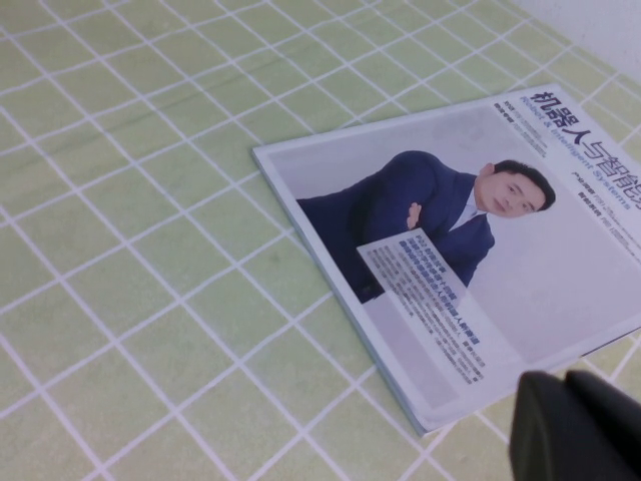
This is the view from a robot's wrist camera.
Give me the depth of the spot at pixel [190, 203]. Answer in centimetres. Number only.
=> 36.6
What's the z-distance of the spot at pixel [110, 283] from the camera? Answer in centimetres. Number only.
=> 32.4
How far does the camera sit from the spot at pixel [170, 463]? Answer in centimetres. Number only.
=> 27.7
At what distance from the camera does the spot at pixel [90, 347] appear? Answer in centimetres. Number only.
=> 30.1
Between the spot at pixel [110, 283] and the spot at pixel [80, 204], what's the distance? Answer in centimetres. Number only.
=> 5.7
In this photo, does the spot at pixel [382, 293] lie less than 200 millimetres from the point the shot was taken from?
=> no
